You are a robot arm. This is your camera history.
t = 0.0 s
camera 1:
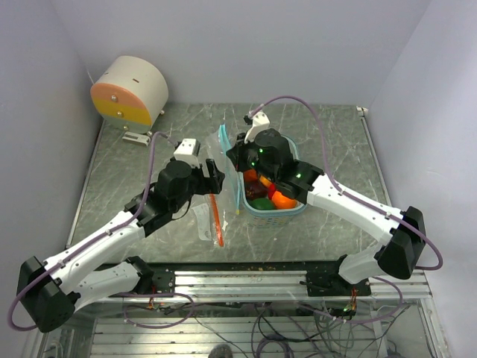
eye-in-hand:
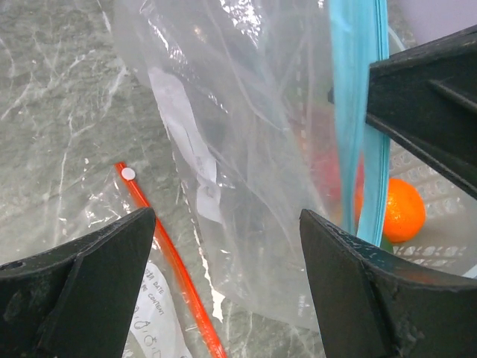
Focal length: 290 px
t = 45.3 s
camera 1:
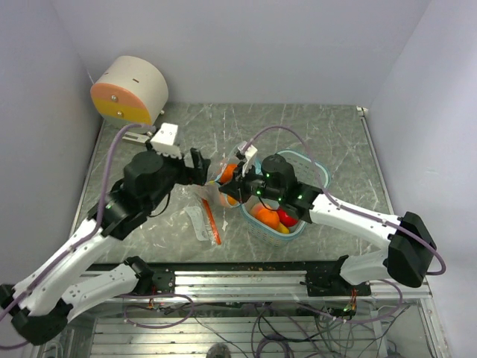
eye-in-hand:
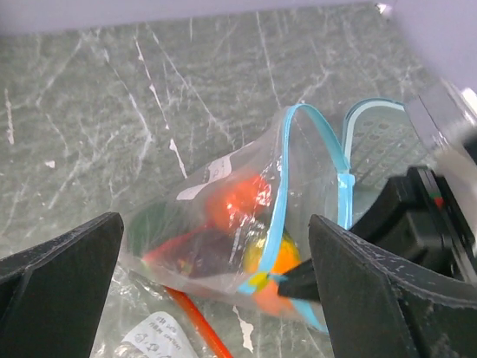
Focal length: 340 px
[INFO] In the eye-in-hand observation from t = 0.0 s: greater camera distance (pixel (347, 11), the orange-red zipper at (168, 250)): the orange-red zipper at (168, 250)
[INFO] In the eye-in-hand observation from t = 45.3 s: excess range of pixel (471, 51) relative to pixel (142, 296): 30 cm
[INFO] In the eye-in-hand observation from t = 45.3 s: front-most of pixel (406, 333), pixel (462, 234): pixel (406, 333)
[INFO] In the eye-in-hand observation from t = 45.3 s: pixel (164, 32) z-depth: 64 cm
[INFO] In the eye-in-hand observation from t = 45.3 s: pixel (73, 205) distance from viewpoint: 46 cm
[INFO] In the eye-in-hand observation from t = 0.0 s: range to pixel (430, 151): 11 cm
